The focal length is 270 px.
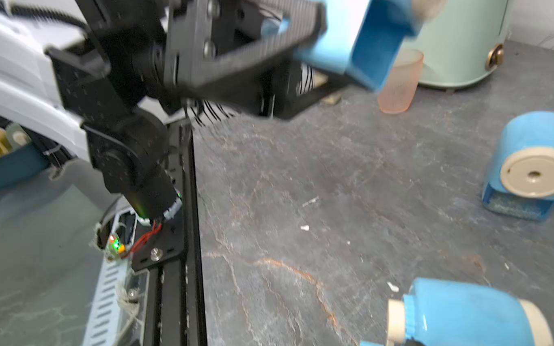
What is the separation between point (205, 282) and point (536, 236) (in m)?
0.348

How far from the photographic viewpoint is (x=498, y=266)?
255 mm

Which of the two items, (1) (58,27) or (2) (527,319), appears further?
(1) (58,27)

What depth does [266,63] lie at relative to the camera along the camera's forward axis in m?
0.151

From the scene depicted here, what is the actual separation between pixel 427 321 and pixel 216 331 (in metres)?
0.192

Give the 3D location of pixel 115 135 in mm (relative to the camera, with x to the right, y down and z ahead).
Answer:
(-176, -37, 298)

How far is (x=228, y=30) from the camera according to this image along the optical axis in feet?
0.524

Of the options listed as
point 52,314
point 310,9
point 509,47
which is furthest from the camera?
point 509,47

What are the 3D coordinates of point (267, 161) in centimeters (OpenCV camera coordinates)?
(-1.7, -1.6, 46.4)

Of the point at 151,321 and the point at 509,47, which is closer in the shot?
the point at 151,321

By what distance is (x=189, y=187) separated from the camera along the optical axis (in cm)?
45.4

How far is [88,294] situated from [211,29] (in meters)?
0.336

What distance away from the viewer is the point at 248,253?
325 mm

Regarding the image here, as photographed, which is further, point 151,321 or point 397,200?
point 397,200

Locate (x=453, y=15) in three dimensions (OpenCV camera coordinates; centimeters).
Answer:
(26.7, -22.0, 44.0)

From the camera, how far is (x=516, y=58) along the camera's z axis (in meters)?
0.553

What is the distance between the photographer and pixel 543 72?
493 mm

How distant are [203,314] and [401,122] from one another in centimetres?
40.8

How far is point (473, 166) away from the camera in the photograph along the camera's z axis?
0.360 metres

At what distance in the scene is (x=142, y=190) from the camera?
0.353m

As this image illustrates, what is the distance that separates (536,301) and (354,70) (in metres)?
0.245

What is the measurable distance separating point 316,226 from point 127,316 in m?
0.237

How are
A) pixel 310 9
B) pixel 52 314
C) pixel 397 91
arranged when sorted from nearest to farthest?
pixel 310 9, pixel 52 314, pixel 397 91
